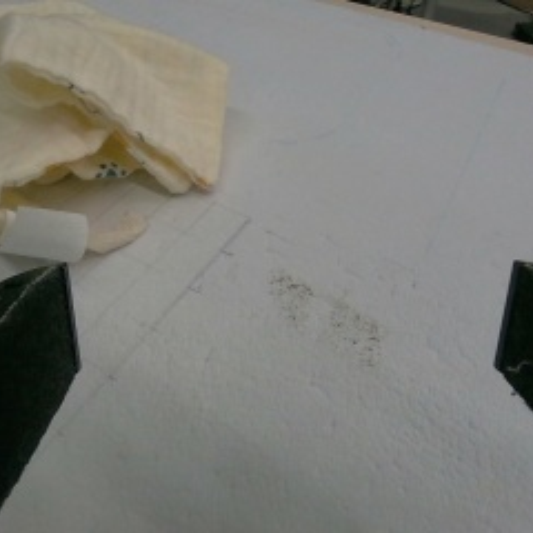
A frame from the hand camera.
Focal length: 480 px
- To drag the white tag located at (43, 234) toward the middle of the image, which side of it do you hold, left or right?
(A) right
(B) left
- A
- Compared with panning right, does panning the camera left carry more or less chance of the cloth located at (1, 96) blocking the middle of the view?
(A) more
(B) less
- A
